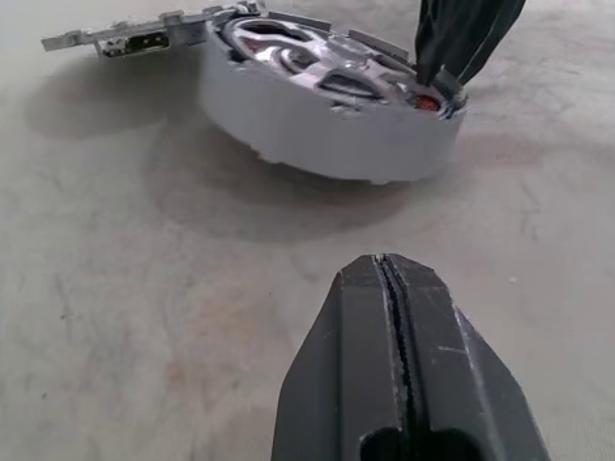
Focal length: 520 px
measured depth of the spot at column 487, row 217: 6.8 inches
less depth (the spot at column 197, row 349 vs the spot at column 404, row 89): The spot at column 197, row 349
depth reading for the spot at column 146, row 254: 6.1 inches
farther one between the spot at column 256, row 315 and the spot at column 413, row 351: The spot at column 256, row 315
